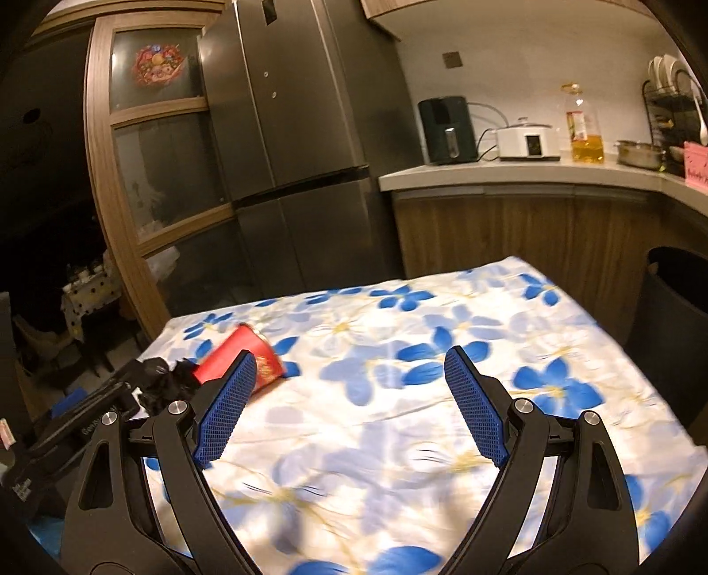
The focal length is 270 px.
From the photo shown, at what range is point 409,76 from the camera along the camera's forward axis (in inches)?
42.14

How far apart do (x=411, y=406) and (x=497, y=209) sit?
71.6 centimetres

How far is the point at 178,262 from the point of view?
1.060m

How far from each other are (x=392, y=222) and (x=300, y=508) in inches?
35.70

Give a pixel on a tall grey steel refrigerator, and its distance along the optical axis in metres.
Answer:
(288, 133), 0.813 metres

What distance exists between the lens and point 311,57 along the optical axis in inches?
24.75

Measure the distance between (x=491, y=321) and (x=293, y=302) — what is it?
32.9 centimetres

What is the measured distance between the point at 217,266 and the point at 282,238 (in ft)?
1.489

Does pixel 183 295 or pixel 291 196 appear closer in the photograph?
pixel 291 196

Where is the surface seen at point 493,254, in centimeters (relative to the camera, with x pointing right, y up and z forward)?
(46.0, 8.9, 78.3)

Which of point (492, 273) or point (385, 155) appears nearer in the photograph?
point (492, 273)

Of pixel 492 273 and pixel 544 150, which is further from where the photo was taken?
pixel 544 150

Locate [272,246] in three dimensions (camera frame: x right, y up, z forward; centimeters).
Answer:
(-33.8, 15.3, 112.3)

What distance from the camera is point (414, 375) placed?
0.816 ft

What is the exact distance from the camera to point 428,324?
327 mm

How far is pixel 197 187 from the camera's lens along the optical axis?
112.0cm

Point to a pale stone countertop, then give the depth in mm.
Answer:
[509, 175], 634 mm

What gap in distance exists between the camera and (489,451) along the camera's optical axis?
64mm

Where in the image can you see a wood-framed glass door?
(151, 146)

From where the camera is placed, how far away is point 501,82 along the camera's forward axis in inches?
33.68
